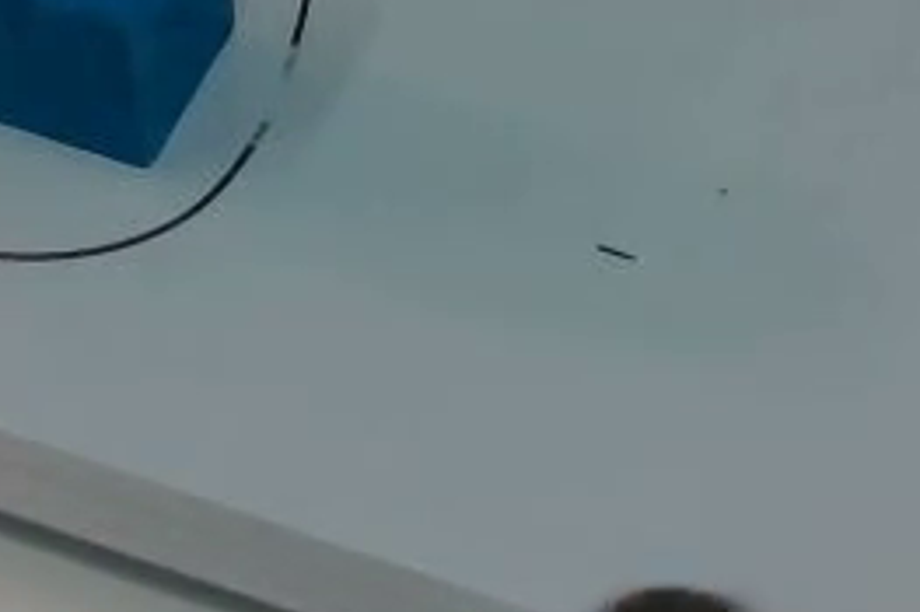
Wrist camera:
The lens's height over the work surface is 37 centimeters.
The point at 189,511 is 0 centimeters above the work surface.
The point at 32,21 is 5 centimeters above the work surface.
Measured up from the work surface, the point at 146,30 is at 5 centimeters.
